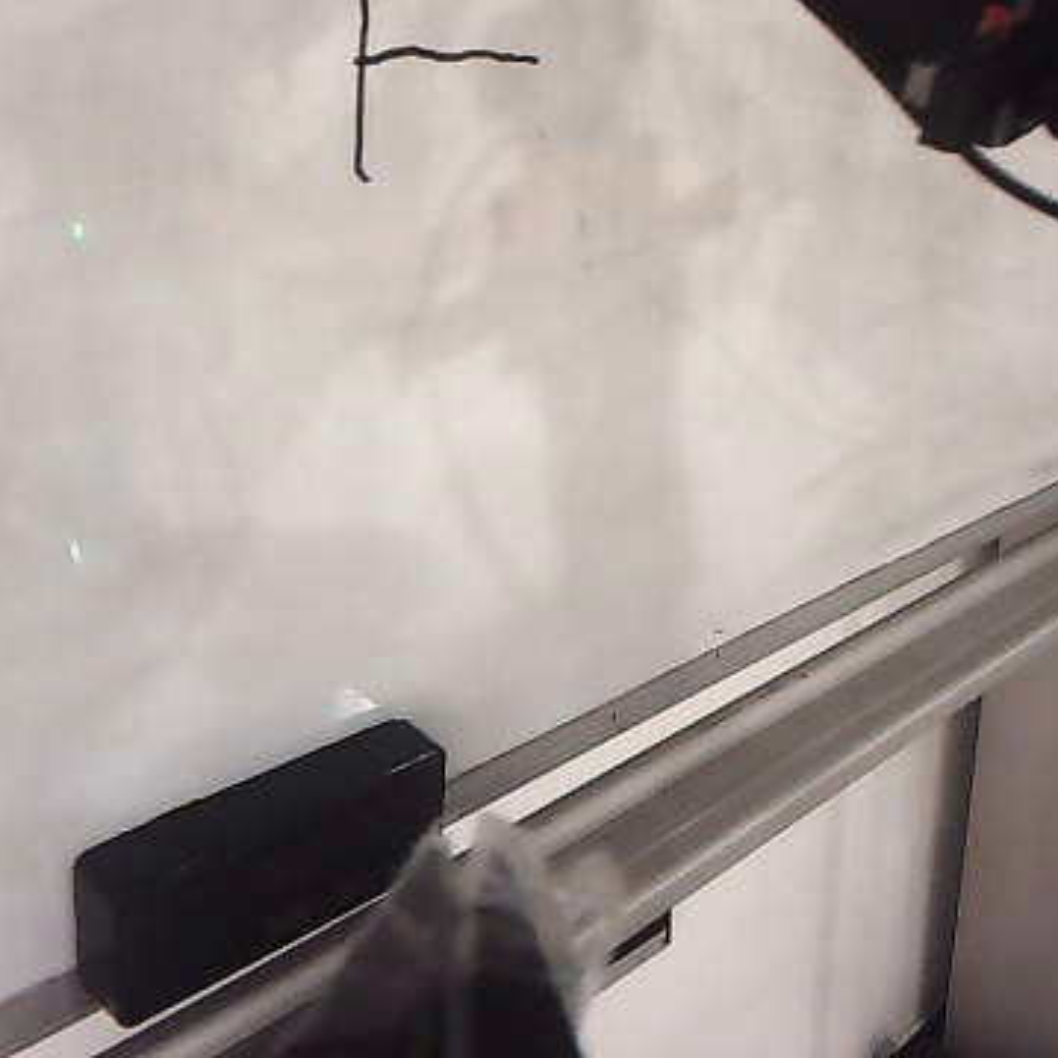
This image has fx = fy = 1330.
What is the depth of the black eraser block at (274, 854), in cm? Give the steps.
Actual span ~ 12.7 cm
Edges: (78, 952), (442, 771)
Span in pixels = sqrt((442 - 78)**2 + (952 - 771)**2) = 407 px
Distance from the camera = focal length * actual span / span in pixels = 1330 * 12.7 / 407 = 41.5 cm
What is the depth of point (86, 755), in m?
0.40
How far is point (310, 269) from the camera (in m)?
0.41
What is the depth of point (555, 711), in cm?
55.5
